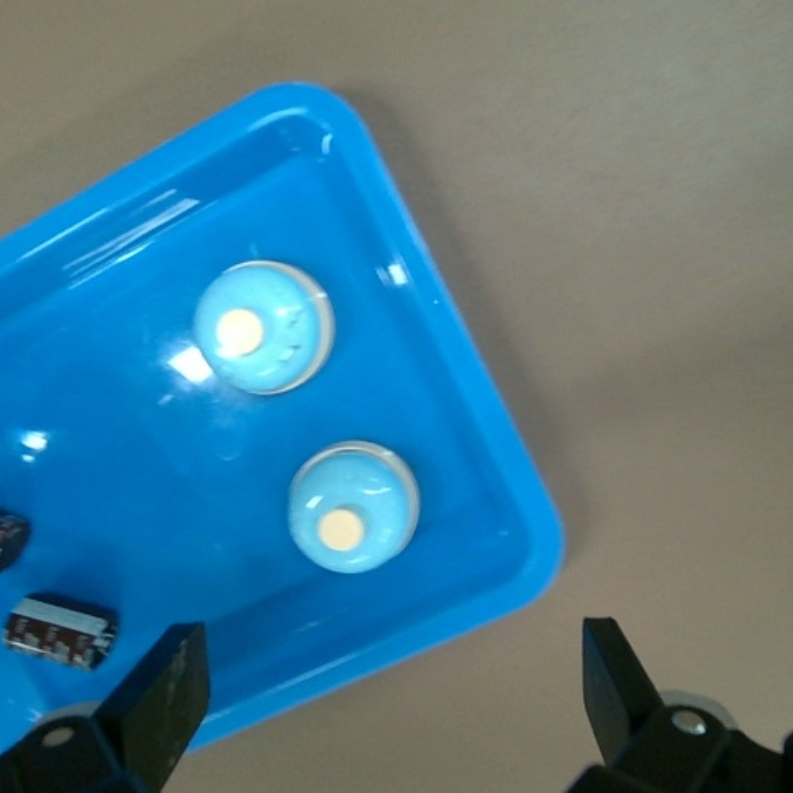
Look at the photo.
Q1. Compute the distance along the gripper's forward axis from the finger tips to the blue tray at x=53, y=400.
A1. 17.5 centimetres

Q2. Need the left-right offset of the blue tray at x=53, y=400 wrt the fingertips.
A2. 18.7 centimetres left

